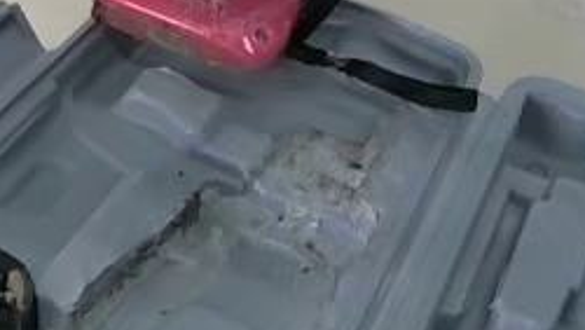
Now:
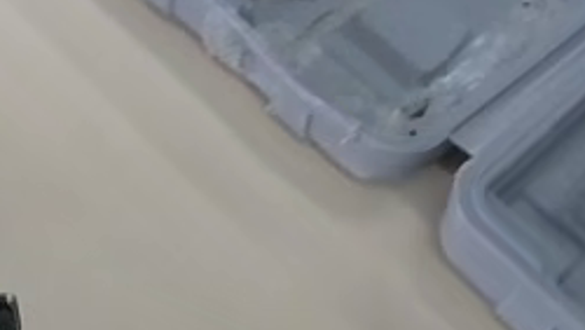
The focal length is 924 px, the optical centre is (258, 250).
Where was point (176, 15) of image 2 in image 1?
out of view
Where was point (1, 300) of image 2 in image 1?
on the gripper
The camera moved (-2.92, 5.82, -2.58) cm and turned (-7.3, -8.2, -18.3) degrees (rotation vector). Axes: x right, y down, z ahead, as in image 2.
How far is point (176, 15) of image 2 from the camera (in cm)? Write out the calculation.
In image 1: out of view, so can't triangulate
Depth ≈ 25.0 cm
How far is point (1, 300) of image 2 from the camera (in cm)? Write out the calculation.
In image 1: it moves with the camera, so can't triangulate
Depth ≈ 9.6 cm
